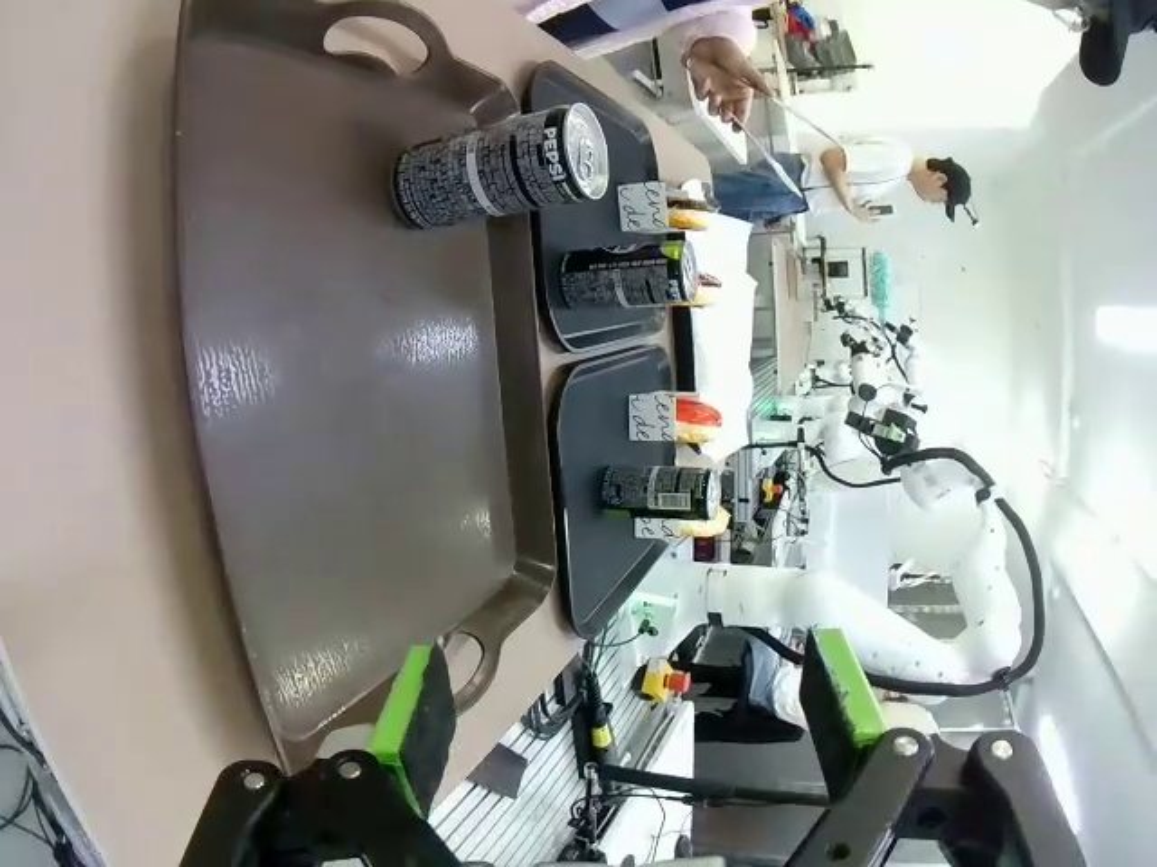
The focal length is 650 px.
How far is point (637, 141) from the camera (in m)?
0.70
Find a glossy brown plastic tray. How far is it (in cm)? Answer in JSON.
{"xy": [367, 380], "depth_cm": 33.6}
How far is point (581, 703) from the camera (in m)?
0.99
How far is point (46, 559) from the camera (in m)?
0.17
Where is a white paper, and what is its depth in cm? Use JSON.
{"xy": [640, 199], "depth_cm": 66.2}
